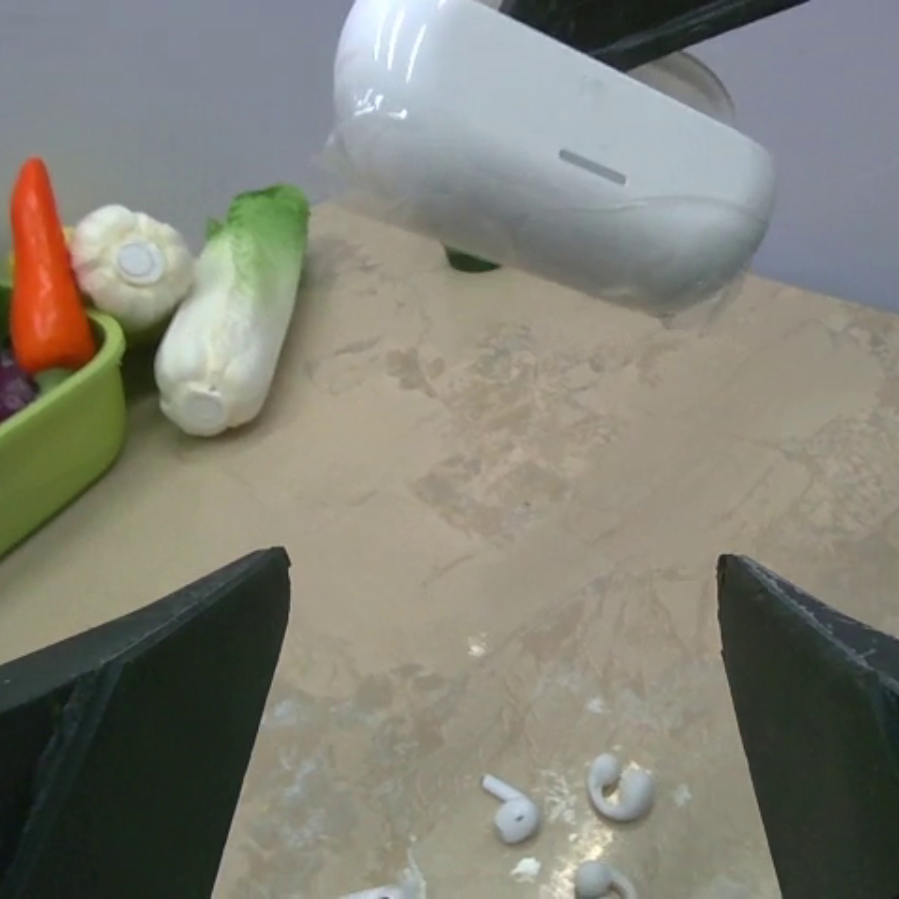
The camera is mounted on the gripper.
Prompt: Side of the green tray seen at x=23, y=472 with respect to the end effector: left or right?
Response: The answer is left.

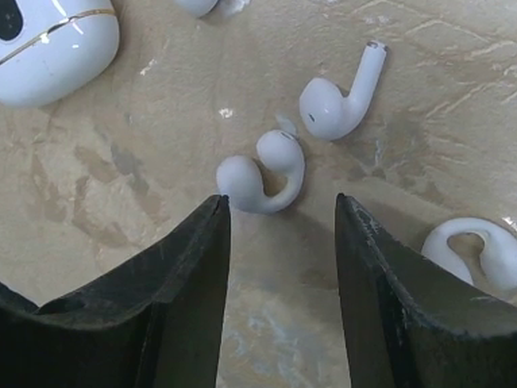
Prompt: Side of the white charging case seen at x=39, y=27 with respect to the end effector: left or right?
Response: The answer is left.

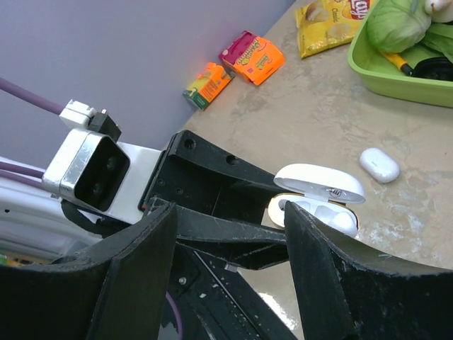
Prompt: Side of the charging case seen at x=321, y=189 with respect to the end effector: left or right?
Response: The answer is right.

